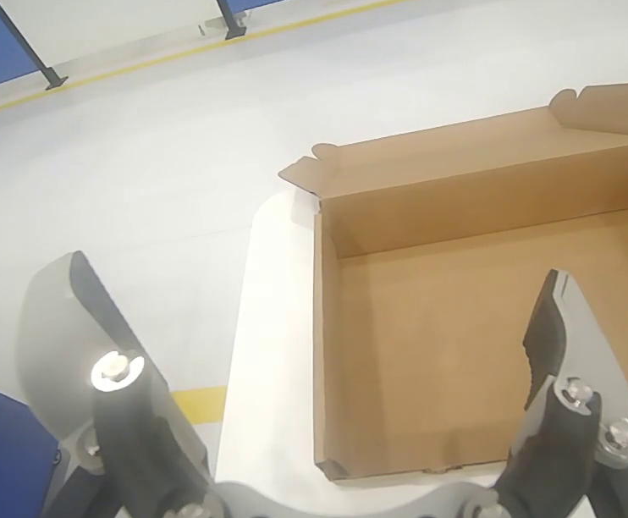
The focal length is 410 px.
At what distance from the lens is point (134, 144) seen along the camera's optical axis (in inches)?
94.82

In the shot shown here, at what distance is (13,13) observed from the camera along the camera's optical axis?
10.041 feet

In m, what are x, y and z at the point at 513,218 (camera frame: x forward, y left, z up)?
(0.374, -0.192, 0.039)

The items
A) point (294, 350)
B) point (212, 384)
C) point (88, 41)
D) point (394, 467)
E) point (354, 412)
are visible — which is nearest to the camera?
point (394, 467)

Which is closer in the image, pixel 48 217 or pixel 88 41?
pixel 48 217

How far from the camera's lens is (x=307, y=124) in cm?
203.4

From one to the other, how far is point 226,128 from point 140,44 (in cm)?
174.1

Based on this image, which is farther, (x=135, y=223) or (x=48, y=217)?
(x=48, y=217)

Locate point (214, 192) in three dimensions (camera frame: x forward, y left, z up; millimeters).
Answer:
(1895, 452, 304)

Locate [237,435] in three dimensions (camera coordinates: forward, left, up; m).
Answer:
(0.329, 0.061, -0.141)

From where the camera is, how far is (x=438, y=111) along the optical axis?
1.80 meters

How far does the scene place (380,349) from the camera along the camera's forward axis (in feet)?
1.12

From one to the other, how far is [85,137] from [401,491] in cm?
295.6

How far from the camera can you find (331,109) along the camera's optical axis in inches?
81.23

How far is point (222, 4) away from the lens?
9.742ft

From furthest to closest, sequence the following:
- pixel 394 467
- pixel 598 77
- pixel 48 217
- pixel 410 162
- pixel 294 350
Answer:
pixel 48 217, pixel 598 77, pixel 410 162, pixel 294 350, pixel 394 467

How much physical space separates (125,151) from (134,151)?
0.211ft

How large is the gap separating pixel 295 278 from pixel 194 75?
9.280ft

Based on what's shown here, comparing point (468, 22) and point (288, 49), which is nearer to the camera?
point (468, 22)

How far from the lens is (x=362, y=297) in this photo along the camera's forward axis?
1.243ft

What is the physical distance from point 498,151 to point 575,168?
0.254ft

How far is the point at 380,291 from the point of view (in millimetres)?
378

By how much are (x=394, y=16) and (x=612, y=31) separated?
131.3cm
